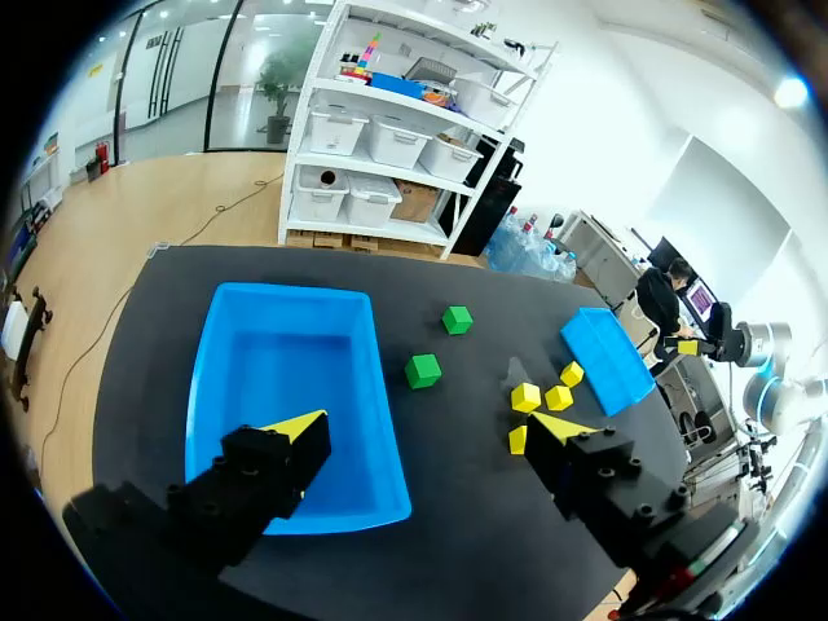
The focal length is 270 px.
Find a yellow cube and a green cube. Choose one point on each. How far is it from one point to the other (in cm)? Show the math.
Yellow cube: at (527, 393), depth ≈ 34.5 cm
Green cube: at (423, 371), depth ≈ 31.2 cm
Offset in the image plane ≈ 14.7 cm
Depth offset = 34.5 - 31.2 = 3.3 cm
Total distance = sqrt(offset in the image plane^2 + depth offset^2) = sqrt(14.7^2 + 3.3^2) = 15.1 cm
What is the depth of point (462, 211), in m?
1.74
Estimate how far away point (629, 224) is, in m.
2.66
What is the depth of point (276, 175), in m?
1.86
